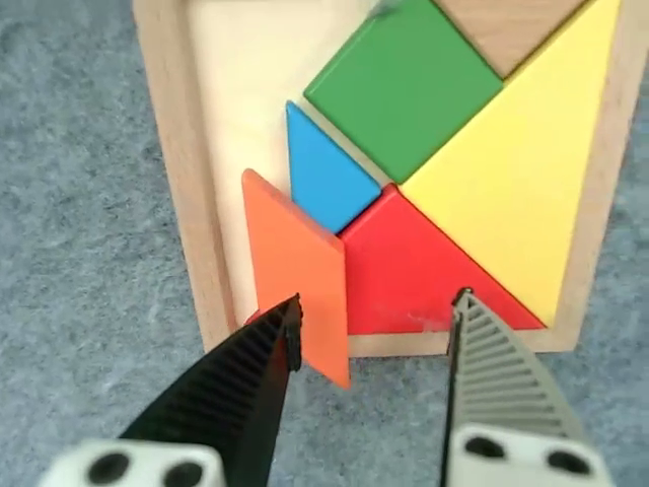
[request] What is the Euclidean distance between the large yellow triangle near x=527, y=172 and the spot at x=22, y=439?
[reply] 21.1 cm
[request] What is the Euclidean distance between the spot at x=635, y=340 and the spot at x=298, y=228?
[reply] 12.2 cm
[request] What is the Euclidean distance between the spot at x=352, y=189 and the spot at x=346, y=199?
[reply] 0.3 cm
[request] What is the Euclidean distance between the spot at x=24, y=285 and the spot at x=545, y=437?
[reply] 15.7 cm
[request] Camera-to-large yellow triangle near x=527, y=172 range?
[reply] 12.3 cm
